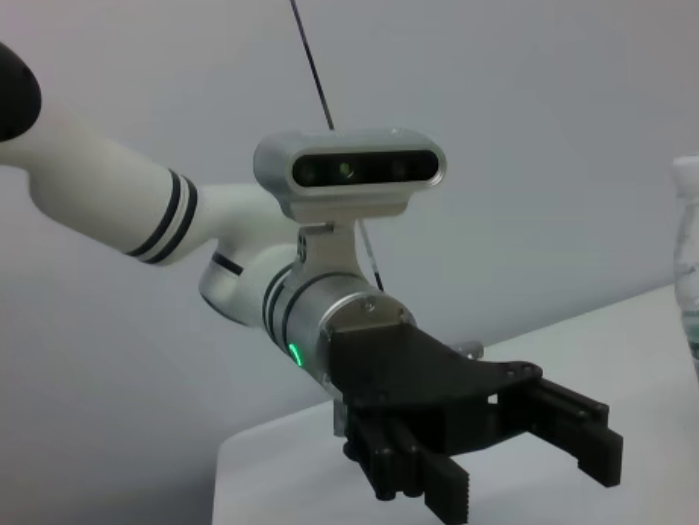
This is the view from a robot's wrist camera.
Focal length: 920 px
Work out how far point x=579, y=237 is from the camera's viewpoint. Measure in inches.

Looks like 35.5 in.

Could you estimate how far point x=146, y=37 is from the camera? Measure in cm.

83.8 cm, roughly.

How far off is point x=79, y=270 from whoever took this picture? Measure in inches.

I'd say 33.4 in.

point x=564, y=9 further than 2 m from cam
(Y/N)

N

